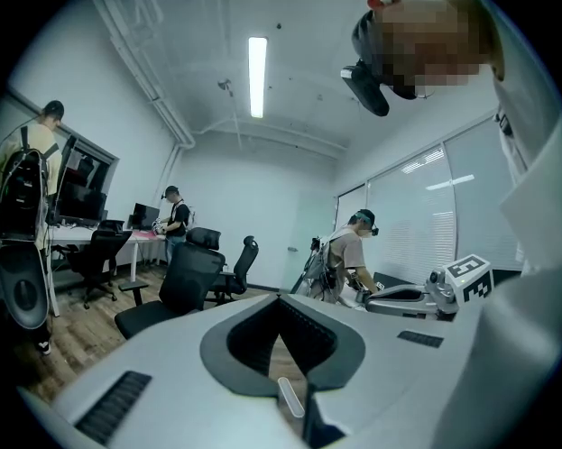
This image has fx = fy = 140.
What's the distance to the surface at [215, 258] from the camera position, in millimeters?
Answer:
1061
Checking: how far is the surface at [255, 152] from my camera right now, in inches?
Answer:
117.0
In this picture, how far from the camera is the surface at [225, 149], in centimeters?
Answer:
287.3
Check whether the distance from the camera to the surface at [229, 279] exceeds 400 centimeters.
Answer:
nope
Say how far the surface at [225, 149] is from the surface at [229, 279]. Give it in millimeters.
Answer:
2881
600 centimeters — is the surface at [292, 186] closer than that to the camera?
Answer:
yep
